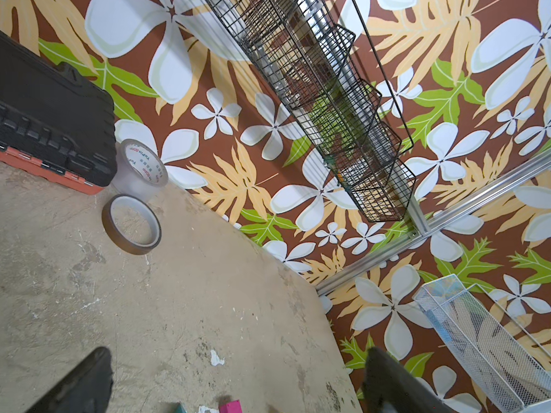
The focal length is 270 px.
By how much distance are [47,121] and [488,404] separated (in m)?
0.985

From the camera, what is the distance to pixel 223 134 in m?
0.576

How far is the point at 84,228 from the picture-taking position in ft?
1.050

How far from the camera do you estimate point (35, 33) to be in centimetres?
38.2

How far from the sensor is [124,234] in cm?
37.0

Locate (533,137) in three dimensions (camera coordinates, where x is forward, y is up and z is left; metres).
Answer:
(0.811, 0.166, -0.657)

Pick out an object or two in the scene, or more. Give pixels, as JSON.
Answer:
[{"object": "clear tape roll", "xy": [141, 170]}]

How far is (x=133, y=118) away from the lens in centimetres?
50.2

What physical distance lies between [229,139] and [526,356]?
0.803 m

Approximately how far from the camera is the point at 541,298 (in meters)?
0.731

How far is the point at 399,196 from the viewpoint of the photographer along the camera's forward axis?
0.793 meters

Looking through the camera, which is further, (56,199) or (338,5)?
(338,5)

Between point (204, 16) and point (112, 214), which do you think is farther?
point (204, 16)

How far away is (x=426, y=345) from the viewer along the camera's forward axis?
80.9 cm

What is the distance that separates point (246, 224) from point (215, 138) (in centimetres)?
26.4

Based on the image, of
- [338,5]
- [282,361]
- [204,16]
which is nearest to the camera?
[204,16]

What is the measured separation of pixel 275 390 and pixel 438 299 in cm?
55.6

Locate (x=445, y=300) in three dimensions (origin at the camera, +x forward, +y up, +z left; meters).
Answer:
(0.825, -0.242, -0.458)
